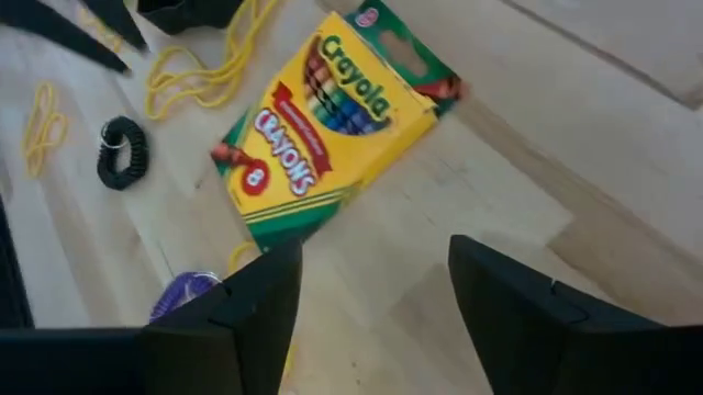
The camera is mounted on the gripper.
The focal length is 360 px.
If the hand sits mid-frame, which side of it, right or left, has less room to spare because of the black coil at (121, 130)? left
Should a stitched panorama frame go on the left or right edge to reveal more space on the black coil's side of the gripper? left
